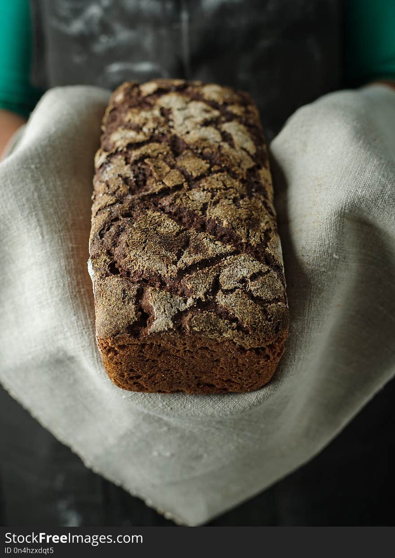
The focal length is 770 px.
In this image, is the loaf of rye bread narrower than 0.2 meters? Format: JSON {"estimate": true}
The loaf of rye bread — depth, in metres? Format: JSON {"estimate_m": 0.452}
